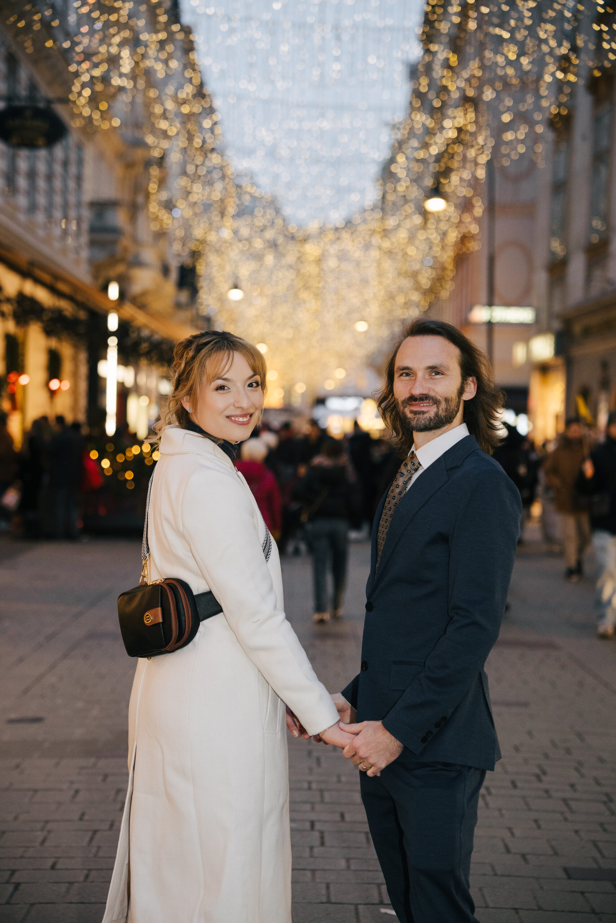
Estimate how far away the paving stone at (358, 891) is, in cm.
382.0
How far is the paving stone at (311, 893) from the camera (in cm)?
381.8
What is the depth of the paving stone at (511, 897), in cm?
379.7
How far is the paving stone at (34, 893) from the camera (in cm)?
375.0
